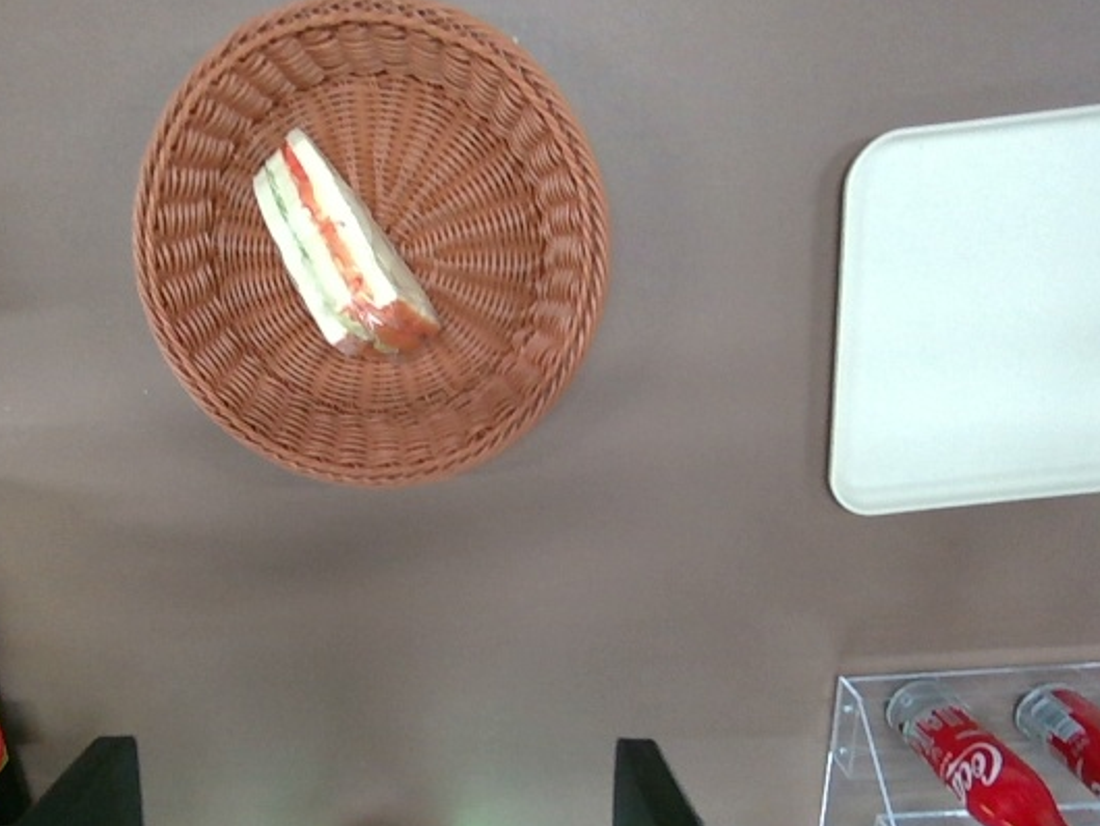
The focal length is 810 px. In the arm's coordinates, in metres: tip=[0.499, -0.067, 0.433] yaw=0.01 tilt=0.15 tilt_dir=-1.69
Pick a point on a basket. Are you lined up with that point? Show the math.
Basket: pixel (476, 241)
Going straight down, the gripper lands at: (433, 381)
Gap right in the image: about 0.029 m
Gap up in the image: about 0.094 m
Image right, in the arm's axes = (cos(yaw), sin(yaw)) = (cos(0.01), sin(0.01)) = (1.000, 0.010)
Image up, in the arm's axes = (-sin(yaw), cos(yaw)) = (-0.010, 1.000)
Move = gap right * image right + gap up * image up = 0.029 * (1.000, 0.010) + 0.094 * (-0.010, 1.000) = (0.028, 0.094) m
New position = tip + move = (0.499, -0.067) + (0.028, 0.094) = (0.527, 0.027) m
Length of the move = sqrt(0.028^2 + 0.094^2) = 0.098 m
Lined up (within 0.02 m)? 0.098 >= 0.02, so no
